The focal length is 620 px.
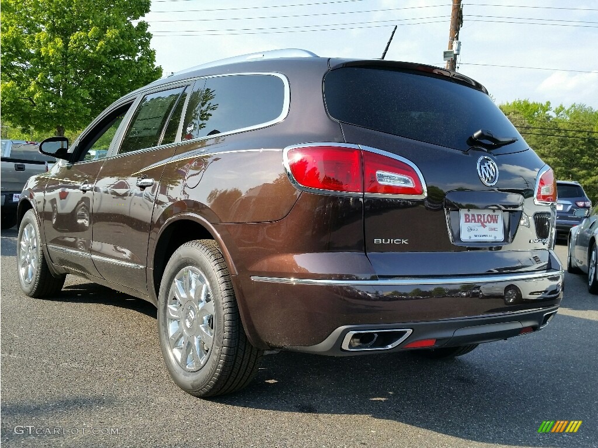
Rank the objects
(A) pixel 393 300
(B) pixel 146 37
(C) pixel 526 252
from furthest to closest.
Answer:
(B) pixel 146 37, (C) pixel 526 252, (A) pixel 393 300

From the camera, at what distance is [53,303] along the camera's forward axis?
564cm

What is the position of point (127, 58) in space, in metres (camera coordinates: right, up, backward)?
(-8.33, 8.07, -30.34)

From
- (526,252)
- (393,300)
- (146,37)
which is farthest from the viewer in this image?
(146,37)

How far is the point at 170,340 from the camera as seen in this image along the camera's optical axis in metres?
3.66

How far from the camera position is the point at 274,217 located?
2986mm

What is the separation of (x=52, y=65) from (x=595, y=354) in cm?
2819

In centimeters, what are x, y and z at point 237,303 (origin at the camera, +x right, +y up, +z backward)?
(-31, -40, -316)

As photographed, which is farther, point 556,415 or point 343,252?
point 556,415

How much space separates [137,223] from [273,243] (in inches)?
55.5

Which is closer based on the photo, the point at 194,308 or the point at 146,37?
the point at 194,308

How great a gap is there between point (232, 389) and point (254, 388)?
293 mm

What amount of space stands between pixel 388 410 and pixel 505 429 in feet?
2.01

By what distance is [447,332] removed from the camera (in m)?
2.99

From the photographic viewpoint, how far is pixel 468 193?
3.12 m

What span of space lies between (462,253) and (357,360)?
154cm

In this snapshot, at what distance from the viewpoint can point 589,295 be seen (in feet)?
26.7

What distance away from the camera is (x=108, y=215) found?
4434 millimetres

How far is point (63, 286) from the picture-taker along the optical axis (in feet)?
20.0

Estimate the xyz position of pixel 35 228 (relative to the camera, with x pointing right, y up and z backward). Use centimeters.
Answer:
(-243, -5, -575)

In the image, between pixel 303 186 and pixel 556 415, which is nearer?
pixel 303 186

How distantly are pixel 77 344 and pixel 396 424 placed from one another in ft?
7.77

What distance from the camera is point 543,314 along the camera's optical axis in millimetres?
3383
